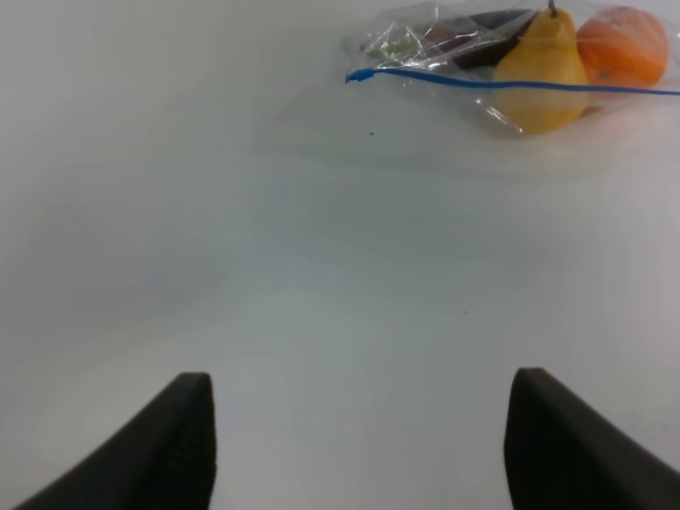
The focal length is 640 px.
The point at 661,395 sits 361mm from the camera.
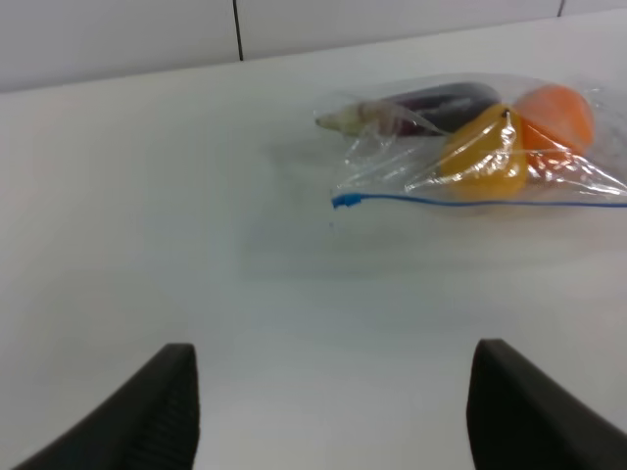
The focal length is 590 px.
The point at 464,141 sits 477mm from the camera.
